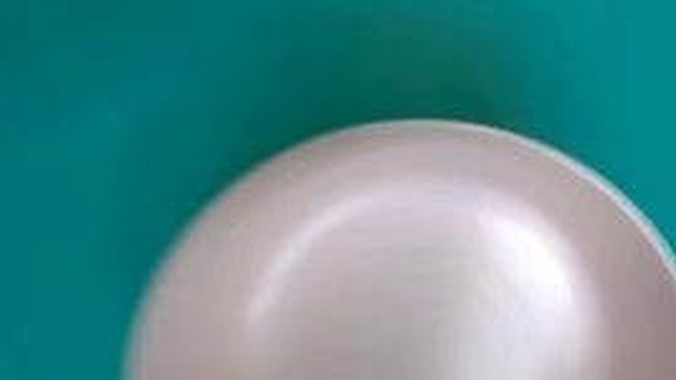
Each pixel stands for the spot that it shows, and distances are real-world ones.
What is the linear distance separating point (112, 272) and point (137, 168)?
0.087ft

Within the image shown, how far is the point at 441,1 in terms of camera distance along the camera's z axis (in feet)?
0.67

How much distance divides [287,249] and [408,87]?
4.9cm

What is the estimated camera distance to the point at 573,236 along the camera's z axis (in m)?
0.20

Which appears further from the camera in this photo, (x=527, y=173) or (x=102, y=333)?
(x=102, y=333)

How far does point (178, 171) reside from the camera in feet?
0.69

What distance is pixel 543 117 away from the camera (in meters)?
0.20

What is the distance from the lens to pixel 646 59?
7.82 inches

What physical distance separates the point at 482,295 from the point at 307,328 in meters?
0.04

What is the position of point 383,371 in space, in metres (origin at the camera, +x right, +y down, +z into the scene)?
(0.011, 0.045, 0.204)

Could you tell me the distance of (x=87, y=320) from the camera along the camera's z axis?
0.21 m

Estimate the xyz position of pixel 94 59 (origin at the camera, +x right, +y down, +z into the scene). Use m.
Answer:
(-0.056, -0.030, 0.211)

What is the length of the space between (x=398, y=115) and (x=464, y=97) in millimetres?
17

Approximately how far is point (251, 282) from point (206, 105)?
0.144 ft

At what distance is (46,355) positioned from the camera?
21.7 cm

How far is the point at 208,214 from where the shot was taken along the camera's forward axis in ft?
0.68

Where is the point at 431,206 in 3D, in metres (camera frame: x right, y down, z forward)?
(0.023, 0.004, 0.200)

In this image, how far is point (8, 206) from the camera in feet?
0.71

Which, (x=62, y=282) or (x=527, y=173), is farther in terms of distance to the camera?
(x=62, y=282)
